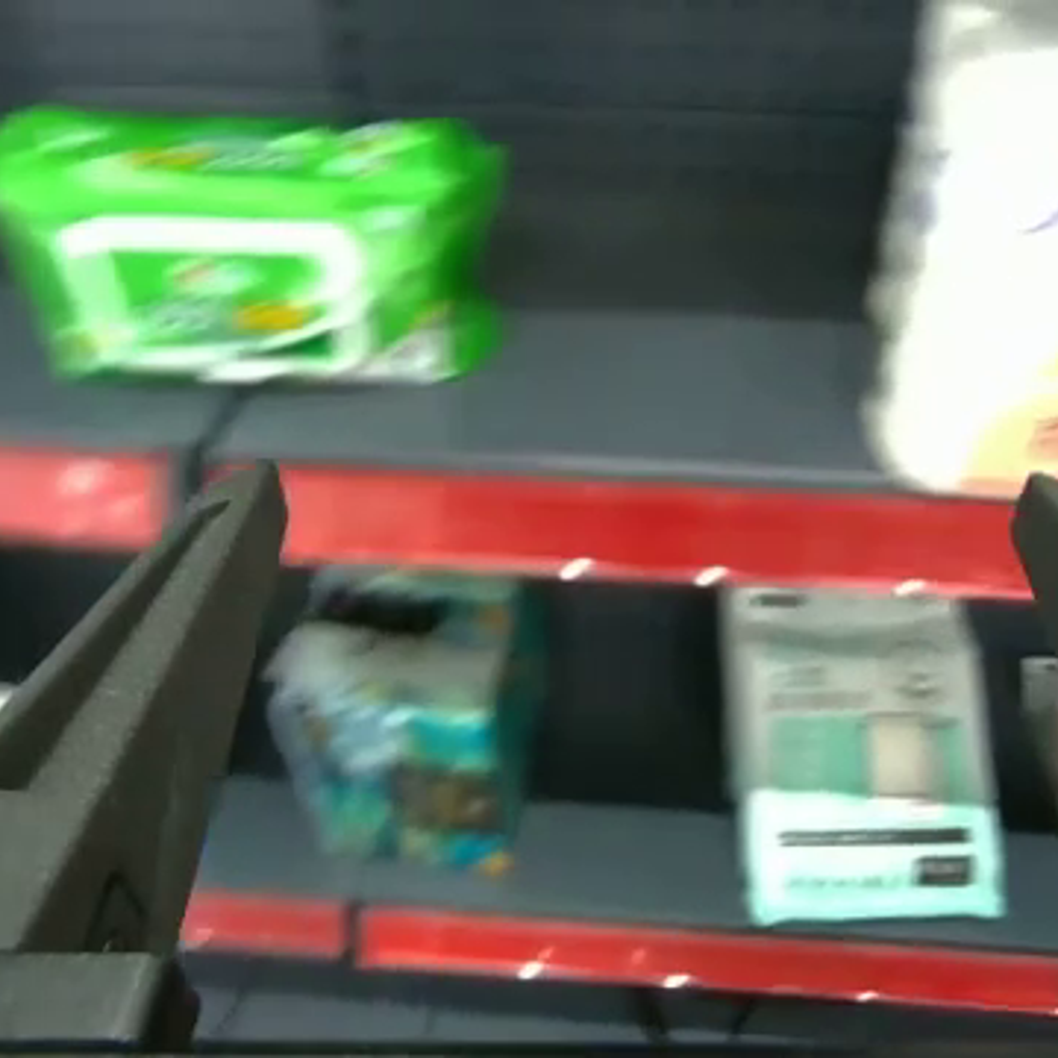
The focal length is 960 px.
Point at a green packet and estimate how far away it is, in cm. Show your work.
Location: (242, 248)
Opposite edges: (1, 239), (477, 256)
Size in pixels = sqrt((477 - 1)^2 + (256 - 239)^2) = 476 px
True size ≈ 19.2 cm
Distance = focal length * true size / size in pixels = 960 * 19.2 / 476 = 38.7 cm
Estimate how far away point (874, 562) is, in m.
0.399
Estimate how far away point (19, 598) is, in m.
0.785
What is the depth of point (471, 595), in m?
0.615
